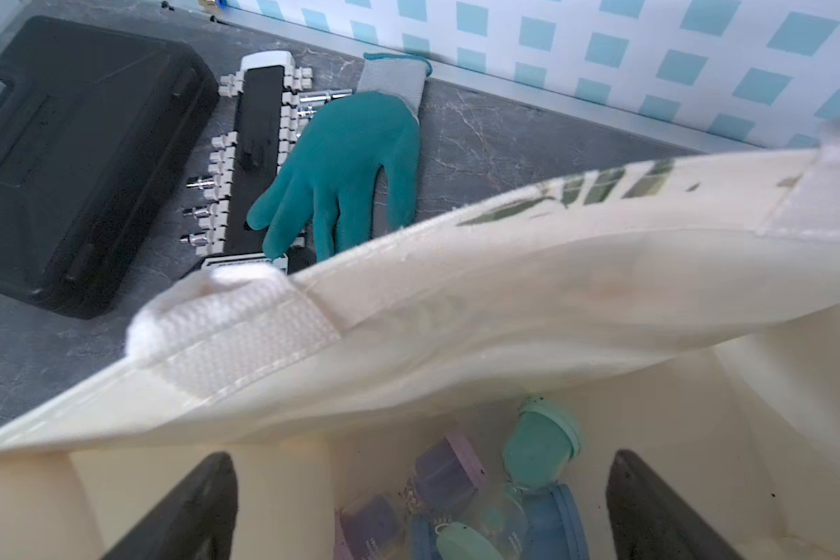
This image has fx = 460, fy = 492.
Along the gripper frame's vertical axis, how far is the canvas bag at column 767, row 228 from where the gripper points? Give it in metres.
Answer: Go 0.036 m up.
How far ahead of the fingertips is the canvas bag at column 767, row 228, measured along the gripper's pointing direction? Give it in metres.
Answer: Roughly 0.042 m ahead of the tips.
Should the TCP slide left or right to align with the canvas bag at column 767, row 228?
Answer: Hmm, right.
